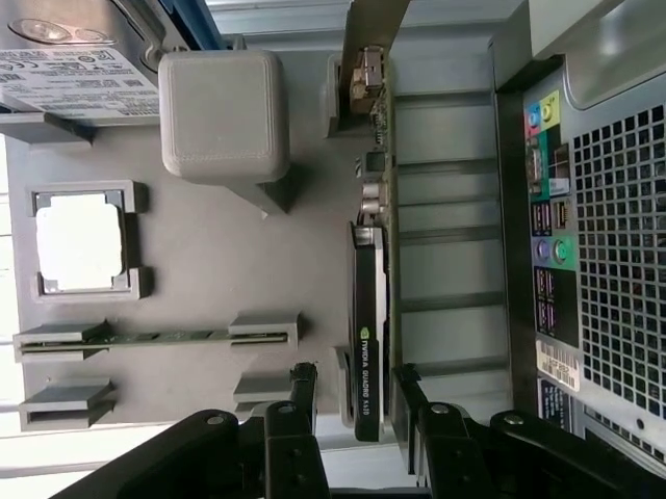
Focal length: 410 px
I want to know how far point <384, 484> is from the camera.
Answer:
24.8 cm.
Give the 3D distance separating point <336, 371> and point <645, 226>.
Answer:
16.3 cm.
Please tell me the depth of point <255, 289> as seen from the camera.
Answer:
23.5 cm.
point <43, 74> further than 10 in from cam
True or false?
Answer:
False.
